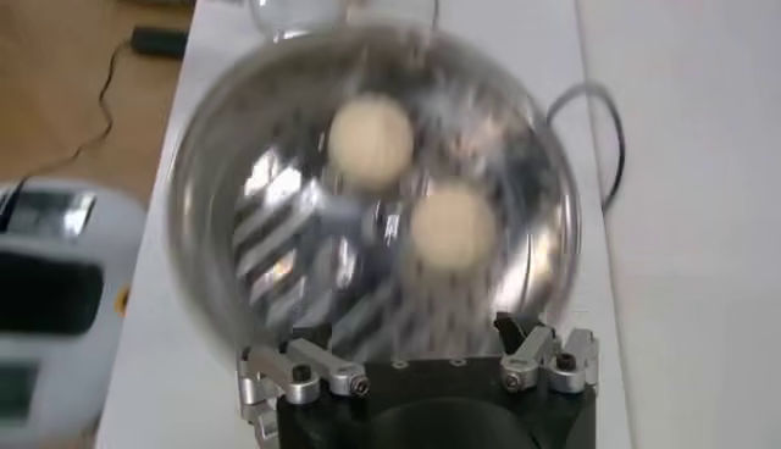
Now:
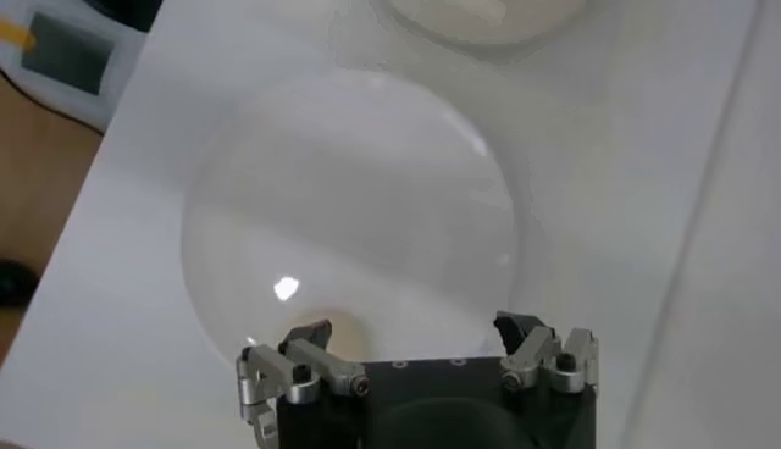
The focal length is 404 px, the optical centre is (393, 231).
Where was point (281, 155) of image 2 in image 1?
out of view
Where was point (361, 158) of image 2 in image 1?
out of view
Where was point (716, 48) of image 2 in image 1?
[582, 281]
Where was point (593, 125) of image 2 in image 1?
hidden
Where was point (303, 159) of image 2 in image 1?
out of view
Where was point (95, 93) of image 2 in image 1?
[24, 419]
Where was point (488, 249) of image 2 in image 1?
out of view
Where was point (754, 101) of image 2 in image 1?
[628, 317]
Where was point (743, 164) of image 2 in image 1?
[643, 374]
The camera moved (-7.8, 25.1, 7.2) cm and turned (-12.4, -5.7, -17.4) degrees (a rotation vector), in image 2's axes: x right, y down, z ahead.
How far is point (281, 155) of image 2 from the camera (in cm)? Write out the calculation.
In image 1: out of view, so can't triangulate
Depth by eye ≈ 38.3 cm
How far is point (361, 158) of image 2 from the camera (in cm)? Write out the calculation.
In image 1: out of view, so can't triangulate
Depth by eye ≈ 39.7 cm
